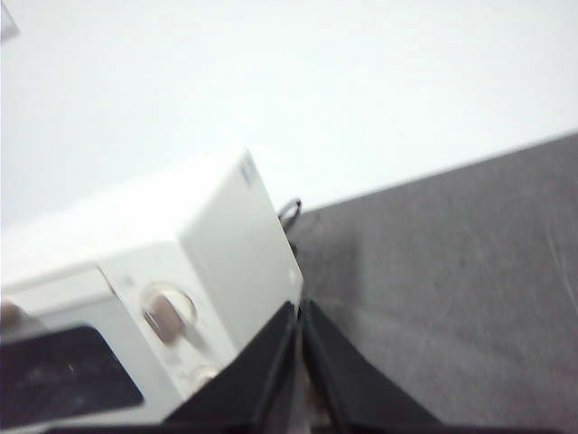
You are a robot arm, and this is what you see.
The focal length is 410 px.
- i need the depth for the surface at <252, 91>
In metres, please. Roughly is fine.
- It's 0.68 metres away.
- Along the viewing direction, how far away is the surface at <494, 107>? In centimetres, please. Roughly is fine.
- The camera is 65 centimetres from the surface at <494, 107>.
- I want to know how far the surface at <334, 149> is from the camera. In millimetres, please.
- About 707 millimetres from the camera.
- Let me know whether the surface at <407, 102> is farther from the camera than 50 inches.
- no
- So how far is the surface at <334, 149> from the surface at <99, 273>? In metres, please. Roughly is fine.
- About 0.50 metres apart.
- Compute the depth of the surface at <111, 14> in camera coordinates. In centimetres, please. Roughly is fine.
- Its depth is about 65 centimetres.
